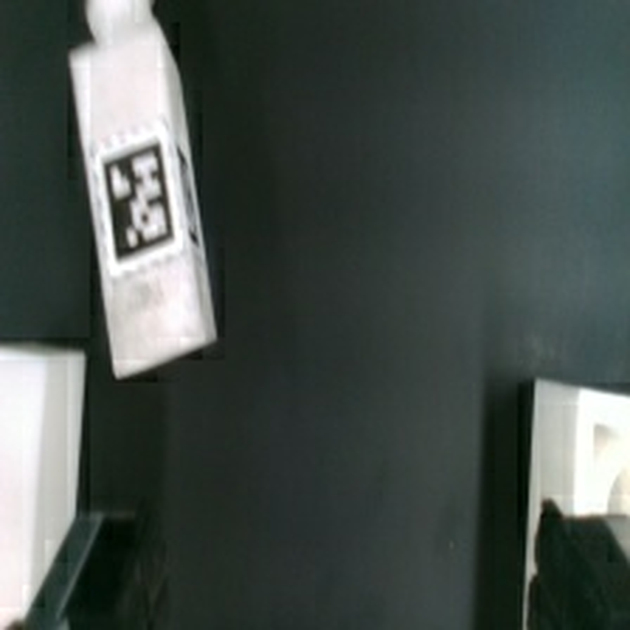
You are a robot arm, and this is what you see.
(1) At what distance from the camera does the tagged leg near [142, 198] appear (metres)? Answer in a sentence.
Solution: The camera sees the tagged leg near [142, 198] at a depth of 0.152 m.
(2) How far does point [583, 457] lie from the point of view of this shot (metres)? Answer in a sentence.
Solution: From the viewpoint of this photo, point [583, 457] is 0.171 m away.
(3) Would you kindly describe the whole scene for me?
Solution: A long white piece with a black and white square tag lies on a dark surface towards the upper left. Other white objects are partly visible at the left and right edges, the right one having a rounded opening. The dark fingers of the gripper show in the two bottom corners.
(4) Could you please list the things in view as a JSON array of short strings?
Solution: ["white block-shaped piece with a black and white square tag", "white object at the left edge", "white piece with a rounded opening at the right edge", "dark gripper fingers", "dark surface"]
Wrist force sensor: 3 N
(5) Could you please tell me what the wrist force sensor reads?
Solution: The wrist force sensor reads 3 N.
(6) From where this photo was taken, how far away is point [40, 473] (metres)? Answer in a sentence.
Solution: Point [40, 473] sits 0.153 m from the camera.
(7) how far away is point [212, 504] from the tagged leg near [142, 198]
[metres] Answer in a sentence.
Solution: The estimated distance from point [212, 504] to the tagged leg near [142, 198] is 0.074 m.
